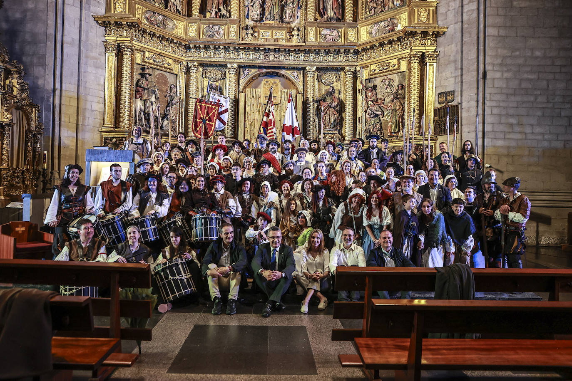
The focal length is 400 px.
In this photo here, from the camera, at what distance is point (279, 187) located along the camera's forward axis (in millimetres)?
7492

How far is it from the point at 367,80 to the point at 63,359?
13.6 metres

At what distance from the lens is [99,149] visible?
28.9ft

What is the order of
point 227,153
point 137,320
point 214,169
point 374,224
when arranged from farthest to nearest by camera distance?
1. point 227,153
2. point 214,169
3. point 374,224
4. point 137,320

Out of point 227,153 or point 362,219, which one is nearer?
point 362,219

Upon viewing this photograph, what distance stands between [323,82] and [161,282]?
11.4 m

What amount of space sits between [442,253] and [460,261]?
321 mm

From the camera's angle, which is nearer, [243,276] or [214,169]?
[243,276]

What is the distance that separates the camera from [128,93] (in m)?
12.9

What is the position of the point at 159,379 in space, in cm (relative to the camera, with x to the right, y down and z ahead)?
(-101, 152, 317)

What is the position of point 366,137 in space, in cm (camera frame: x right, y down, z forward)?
(277, -184, 1364)

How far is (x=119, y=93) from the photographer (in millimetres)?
12992

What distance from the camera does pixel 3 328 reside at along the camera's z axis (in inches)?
88.9

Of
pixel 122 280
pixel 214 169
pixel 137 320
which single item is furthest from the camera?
pixel 214 169

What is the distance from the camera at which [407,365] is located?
2.69 meters

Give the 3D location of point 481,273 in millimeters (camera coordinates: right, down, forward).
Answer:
(1661, 701, 3359)

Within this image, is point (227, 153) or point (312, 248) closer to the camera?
point (312, 248)

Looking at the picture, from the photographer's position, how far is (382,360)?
2.76 m

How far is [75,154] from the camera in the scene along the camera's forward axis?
39.6 ft

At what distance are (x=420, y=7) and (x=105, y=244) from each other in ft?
40.2

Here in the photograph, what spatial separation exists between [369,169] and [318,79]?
25.9ft

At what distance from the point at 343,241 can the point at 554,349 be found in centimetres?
310

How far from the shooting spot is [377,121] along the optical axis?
46.3 ft
